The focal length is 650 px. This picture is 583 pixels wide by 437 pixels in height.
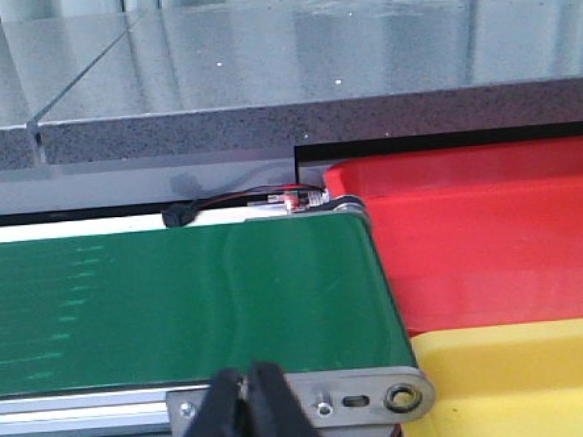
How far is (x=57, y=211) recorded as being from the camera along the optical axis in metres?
0.60

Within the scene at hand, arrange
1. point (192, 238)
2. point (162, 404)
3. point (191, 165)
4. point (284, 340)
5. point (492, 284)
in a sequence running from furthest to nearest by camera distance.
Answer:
point (191, 165), point (492, 284), point (192, 238), point (284, 340), point (162, 404)

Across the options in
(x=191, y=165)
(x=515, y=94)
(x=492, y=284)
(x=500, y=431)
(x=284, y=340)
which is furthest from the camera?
(x=191, y=165)

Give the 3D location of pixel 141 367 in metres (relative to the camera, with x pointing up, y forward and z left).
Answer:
(-0.068, 0.291, 0.069)

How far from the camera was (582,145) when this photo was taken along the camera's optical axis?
58.1 centimetres

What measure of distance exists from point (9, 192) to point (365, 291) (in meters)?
0.40

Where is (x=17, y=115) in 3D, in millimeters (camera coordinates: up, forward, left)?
(93, 571, 246)

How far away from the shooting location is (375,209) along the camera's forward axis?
1.874ft

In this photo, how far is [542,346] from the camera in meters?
0.35

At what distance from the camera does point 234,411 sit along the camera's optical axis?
0.09 m

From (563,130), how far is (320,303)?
1.183 feet

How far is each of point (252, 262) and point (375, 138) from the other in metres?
0.24

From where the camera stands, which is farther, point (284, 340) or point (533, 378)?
point (533, 378)

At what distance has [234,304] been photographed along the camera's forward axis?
13.05 inches

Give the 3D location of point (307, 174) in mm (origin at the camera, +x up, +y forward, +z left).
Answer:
(40, 597, -14)

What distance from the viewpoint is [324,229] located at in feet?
1.30

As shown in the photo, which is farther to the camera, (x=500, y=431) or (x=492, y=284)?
(x=492, y=284)

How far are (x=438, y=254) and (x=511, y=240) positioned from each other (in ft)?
0.19

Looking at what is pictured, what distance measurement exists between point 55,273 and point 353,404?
194 millimetres

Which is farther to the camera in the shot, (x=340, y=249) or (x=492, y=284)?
(x=492, y=284)

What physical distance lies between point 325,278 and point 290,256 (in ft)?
0.10

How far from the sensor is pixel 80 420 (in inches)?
11.10

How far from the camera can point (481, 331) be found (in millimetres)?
362
